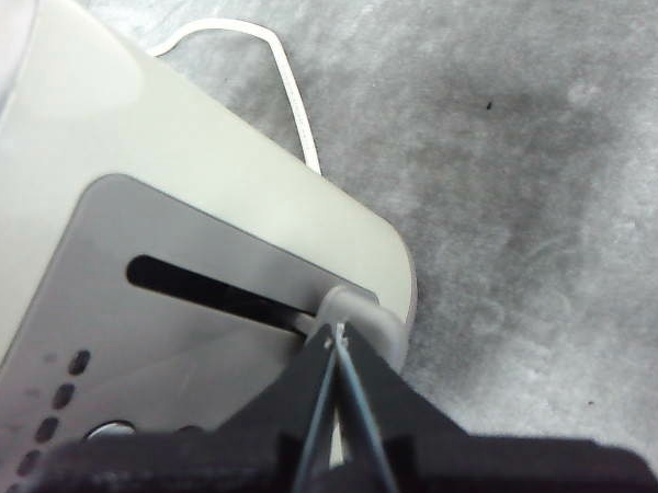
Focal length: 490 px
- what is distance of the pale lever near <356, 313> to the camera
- Around 13.6 centimetres.
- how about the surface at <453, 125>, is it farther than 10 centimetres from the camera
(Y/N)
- Y.
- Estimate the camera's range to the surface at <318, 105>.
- Around 29.3 centimetres.
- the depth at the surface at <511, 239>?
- Roughly 19.7 centimetres.
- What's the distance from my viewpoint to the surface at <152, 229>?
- Its depth is about 10.2 centimetres.
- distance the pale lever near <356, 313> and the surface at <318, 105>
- About 18.8 centimetres.
